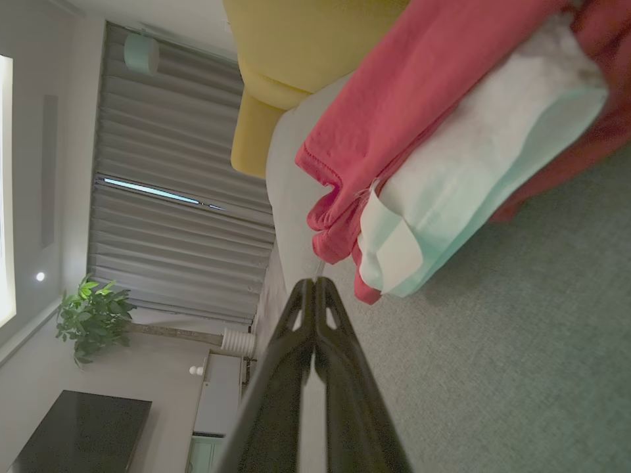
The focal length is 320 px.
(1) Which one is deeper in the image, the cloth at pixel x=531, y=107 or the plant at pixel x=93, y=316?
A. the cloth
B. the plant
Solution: B
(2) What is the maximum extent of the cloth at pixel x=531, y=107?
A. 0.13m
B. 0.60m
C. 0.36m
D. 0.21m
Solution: A
